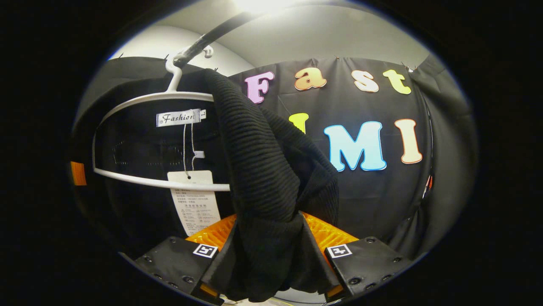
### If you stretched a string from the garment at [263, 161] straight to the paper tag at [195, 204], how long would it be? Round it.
~4 in

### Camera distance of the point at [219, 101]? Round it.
~3 in

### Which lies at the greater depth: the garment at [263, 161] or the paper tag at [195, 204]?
the paper tag

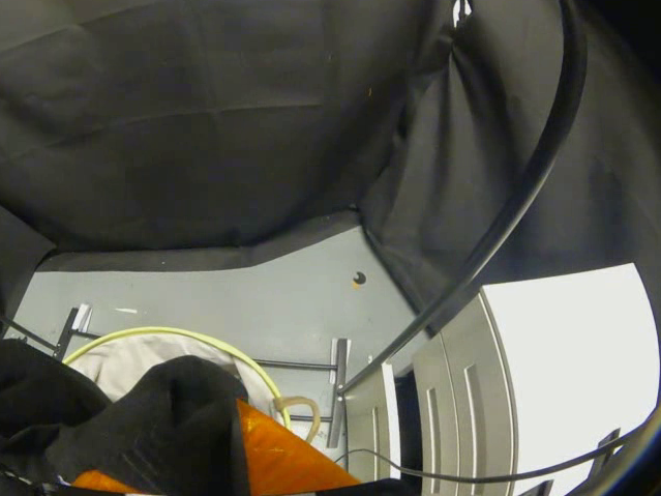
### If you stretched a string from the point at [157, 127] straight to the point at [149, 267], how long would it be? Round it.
~22 in

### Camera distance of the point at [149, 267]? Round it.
~40 in

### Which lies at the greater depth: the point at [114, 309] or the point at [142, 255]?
the point at [142, 255]

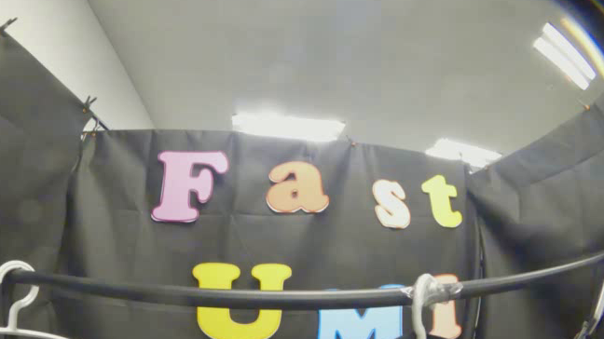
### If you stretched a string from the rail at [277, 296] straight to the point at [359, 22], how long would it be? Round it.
~99 in

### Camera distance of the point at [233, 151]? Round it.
~49 in

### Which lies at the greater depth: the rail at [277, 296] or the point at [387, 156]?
the point at [387, 156]

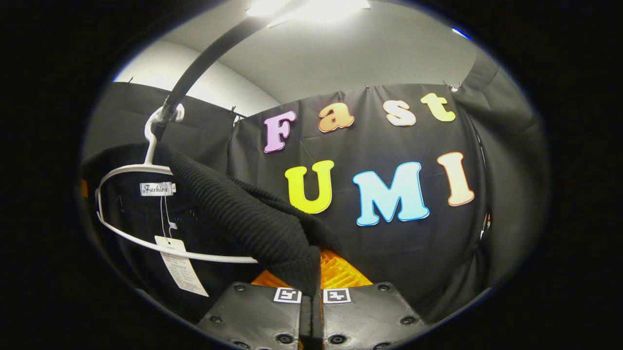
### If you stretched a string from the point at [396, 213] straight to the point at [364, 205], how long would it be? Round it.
~6 in

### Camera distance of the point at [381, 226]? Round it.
~25 in

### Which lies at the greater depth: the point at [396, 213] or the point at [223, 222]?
the point at [396, 213]

